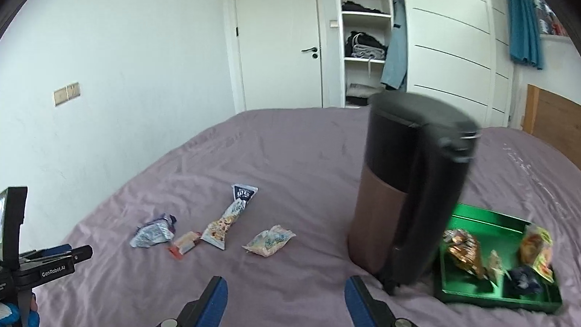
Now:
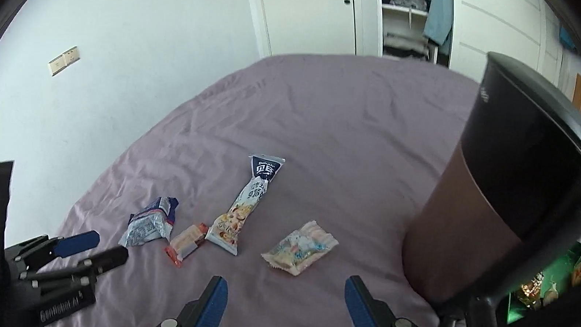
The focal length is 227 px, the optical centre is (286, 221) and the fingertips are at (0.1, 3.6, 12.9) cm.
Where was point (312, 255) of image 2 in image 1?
[278, 243]
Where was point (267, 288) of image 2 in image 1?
[246, 266]
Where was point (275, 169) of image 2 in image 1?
[251, 194]
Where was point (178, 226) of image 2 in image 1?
[178, 233]
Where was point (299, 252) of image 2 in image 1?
[268, 240]
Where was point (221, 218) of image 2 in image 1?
[213, 223]
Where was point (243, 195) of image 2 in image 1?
[227, 212]
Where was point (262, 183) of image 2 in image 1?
[241, 202]
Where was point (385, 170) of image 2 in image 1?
[333, 192]
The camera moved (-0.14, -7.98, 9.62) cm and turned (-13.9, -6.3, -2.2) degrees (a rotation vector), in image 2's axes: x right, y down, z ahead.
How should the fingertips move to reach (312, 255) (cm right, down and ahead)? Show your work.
Same point in image 1: (278, 243)
Lens distortion: small
With the camera's turn undone = (278, 243) rotated by (13.9, 6.3, 2.2) degrees = (303, 188)
Disparity in y = 188 − 255 = -67 px
Pixels from centre = 188 − 221 = -33 px
Depth = (focal length × move down − pixels from centre × move ahead) ÷ disparity = (227 × (-7.98) − (-33) × 9.62) ÷ (-67) = (-1811.46 − (-317.46)) ÷ (-67) = -1494 ÷ (-67) = 22.3 cm
Right of the camera ≈ 2.7 cm
Down from the camera ≈ 3.5 cm
Offset = (right, down, depth) − fingertips = (2.7, 3.5, 22.3) − (0.1, 3.6, 12.9) = (2.6, -0.1, 9.4) cm
Is that point where the fingertips would close? no
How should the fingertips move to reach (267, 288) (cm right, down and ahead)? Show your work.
Same point in image 1: (246, 266)
Lens distortion: small
With the camera's turn undone = (246, 266) rotated by (13.9, 6.3, 2.2) degrees = (271, 209)
Disparity in y = 209 − 288 = -79 px
Pixels from centre = 209 − 221 = -12 px
Depth = (focal length × move down − pixels from centre × move ahead) ÷ disparity = (227 × (-7.98) − (-12) × 9.62) ÷ (-79) = (-1811.46 − (-115.44)) ÷ (-79) = -1696.02 ÷ (-79) = 21.5 cm
Right of the camera ≈ -1.8 cm
Down from the camera ≈ 6.6 cm
Offset = (right, down, depth) − fingertips = (-1.8, 6.6, 21.5) − (0.1, 3.6, 12.9) = (-1.9, 3.0, 8.6) cm
Is that point where the fingertips would close? no
